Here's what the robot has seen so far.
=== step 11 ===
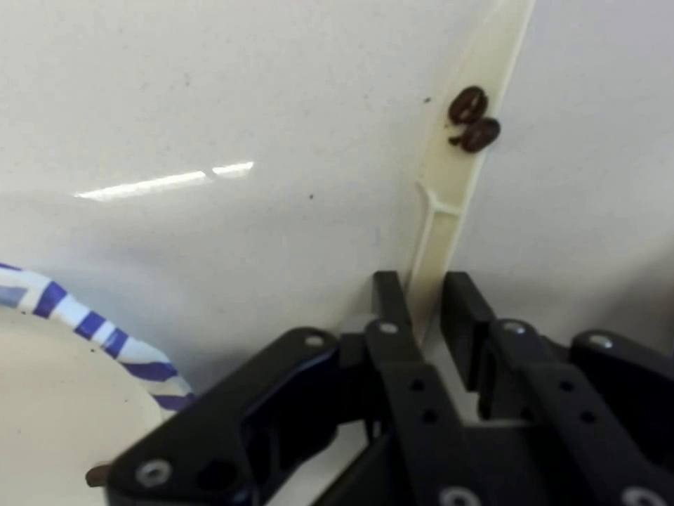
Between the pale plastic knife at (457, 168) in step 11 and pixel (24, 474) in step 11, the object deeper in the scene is pixel (24, 474) in step 11.
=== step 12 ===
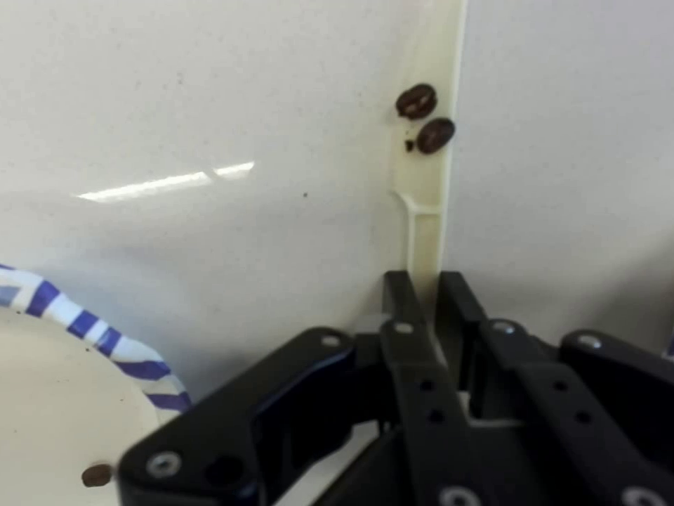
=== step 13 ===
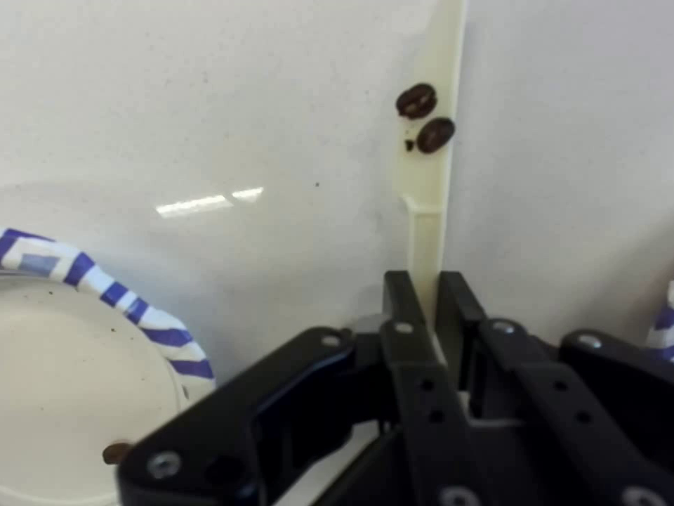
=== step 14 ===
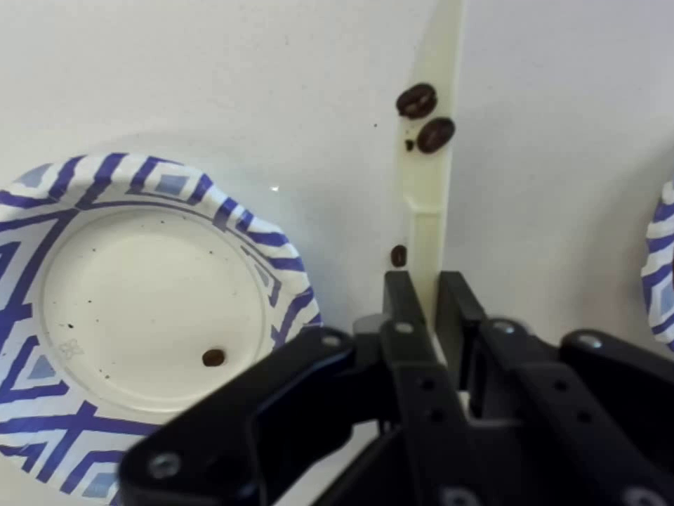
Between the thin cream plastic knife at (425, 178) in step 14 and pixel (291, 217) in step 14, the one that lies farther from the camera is pixel (291, 217) in step 14.
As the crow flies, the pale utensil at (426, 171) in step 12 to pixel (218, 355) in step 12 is 9.2 cm.
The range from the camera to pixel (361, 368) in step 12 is 12.0 cm.
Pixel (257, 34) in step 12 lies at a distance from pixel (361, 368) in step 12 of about 9.5 cm.
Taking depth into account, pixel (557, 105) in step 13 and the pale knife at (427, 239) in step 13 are 6.0 cm apart.
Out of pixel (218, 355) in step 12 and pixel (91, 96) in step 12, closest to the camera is pixel (91, 96) in step 12.
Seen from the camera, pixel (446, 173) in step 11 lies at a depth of 15.9 cm.
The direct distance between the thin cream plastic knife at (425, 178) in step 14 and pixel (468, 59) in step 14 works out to 9.1 cm.
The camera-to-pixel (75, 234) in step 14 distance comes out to 21.8 cm.
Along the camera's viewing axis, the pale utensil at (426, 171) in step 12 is 15.8 cm out.
